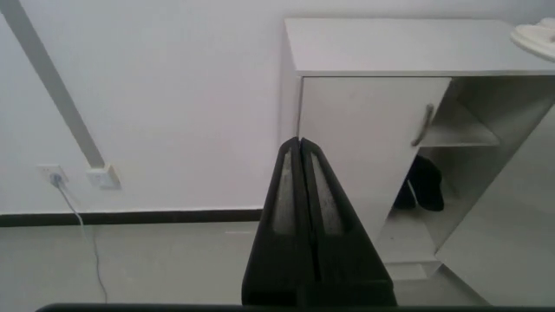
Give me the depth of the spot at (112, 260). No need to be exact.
approximately 1130 millimeters
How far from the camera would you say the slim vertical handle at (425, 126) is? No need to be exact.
approximately 569 millimeters
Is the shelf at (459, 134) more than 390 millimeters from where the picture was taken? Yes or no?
yes
